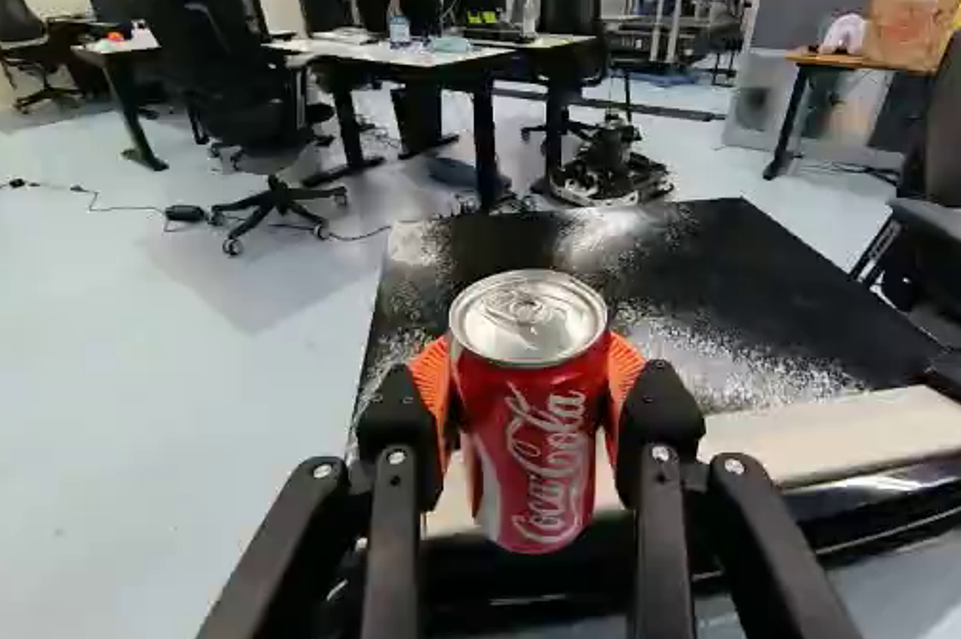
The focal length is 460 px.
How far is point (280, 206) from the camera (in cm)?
224.5
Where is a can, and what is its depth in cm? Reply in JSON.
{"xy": [526, 328], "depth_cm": 15.8}
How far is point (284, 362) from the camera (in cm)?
147.0
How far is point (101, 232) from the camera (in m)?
2.262
